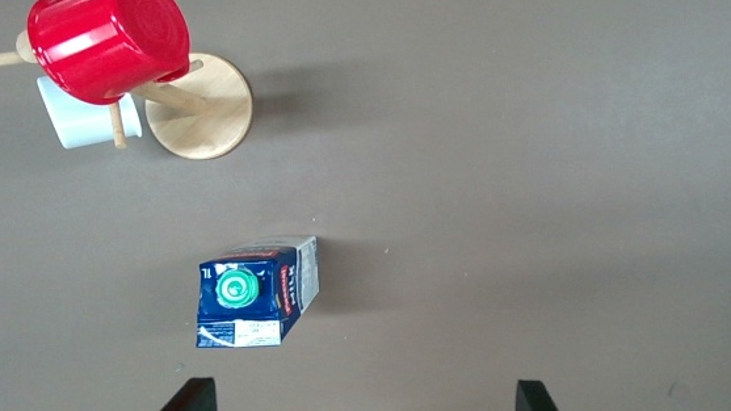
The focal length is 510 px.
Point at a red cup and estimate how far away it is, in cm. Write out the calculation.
Position in the image: (112, 36)
Opposite edges: (40, 63), (181, 13)
Span in pixels = sqrt((181 - 40)^2 + (63 - 13)^2) = 150 px
Actual span: about 9.4 cm
Distance from the camera = focal length * actual span / span in pixels = 510 * 9.4 / 150 = 32.0 cm
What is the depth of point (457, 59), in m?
0.612
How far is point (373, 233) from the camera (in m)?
0.628
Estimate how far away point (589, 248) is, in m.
0.632
